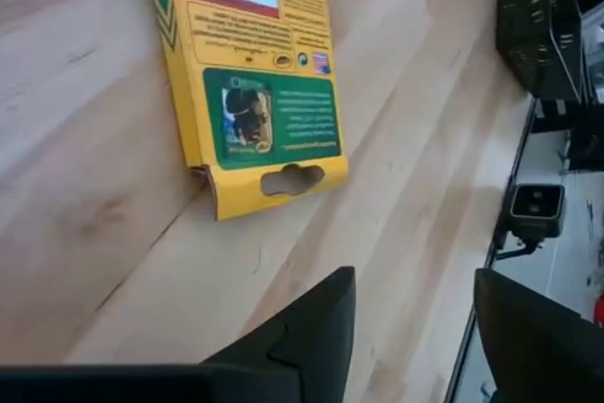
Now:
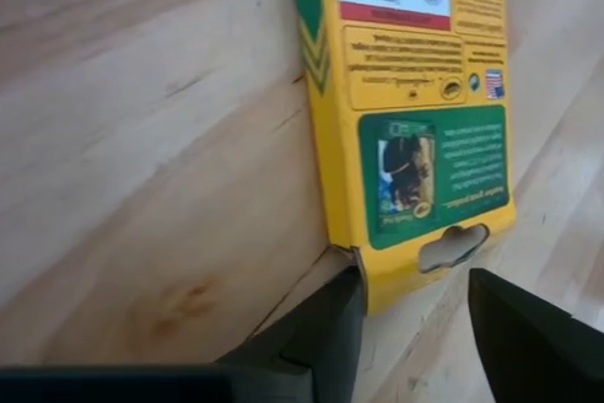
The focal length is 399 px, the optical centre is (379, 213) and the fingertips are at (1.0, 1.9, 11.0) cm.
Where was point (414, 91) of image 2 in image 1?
[250, 57]
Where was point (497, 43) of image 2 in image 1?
[321, 34]
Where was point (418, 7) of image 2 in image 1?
out of view
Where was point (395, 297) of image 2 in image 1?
[246, 210]
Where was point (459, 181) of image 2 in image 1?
[295, 131]
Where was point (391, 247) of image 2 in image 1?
[236, 170]
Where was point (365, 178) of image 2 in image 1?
[211, 114]
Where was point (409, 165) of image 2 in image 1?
[249, 110]
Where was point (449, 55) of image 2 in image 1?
[279, 36]
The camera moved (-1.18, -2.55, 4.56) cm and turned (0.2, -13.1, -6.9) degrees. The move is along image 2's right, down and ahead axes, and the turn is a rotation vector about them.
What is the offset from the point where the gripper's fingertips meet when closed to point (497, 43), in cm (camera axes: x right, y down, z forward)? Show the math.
In image 1: (321, 34)
Lens distortion: small
Without the rotation = (321, 34) rotated by (-0.2, 13.1, 6.9) degrees = (434, 36)
Shift in x = 434 - 497 = -63 px
Pixels from centre = 434 - 379 = 55 px
Depth = (focal length * move right - pixels from centre * move ahead) / shift = (399 * (-1.18) - 55 * 4.56) / (-63) = (-470.82 - 250.8) / (-63) = -721.62 / (-63) = 11.5 cm
Right of the camera = (x - centre x) * depth / focal length = (497 - 379) * 11.5 / 399 = 3.4 cm
Down from the camera = (y - centre y) * depth / focal length = (43 - 213) * 11.5 / 399 = -4.9 cm
Offset = (right, down, depth) - fingertips = (3.4, -4.9, 11.5) - (1.0, 1.9, 11.0) = (2.4, -6.8, 0.5) cm
Is that point where the fingertips would close? no
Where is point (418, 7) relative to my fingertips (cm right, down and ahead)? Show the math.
In image 1: out of view, so can't triangulate
Depth by eye: about 9.5 cm
Right of the camera = (x - centre x) * depth / focal length = (418 - 379) * 9.5 / 399 = 0.9 cm
Down from the camera = (y - centre y) * depth / focal length = (7 - 213) * 9.5 / 399 = -4.9 cm
Offset = (right, down, depth) - fingertips = (0.9, -4.9, 9.5) - (1.0, 1.9, 11.0) = (-0.1, -6.8, -1.5) cm
Is that point where the fingertips would close? no
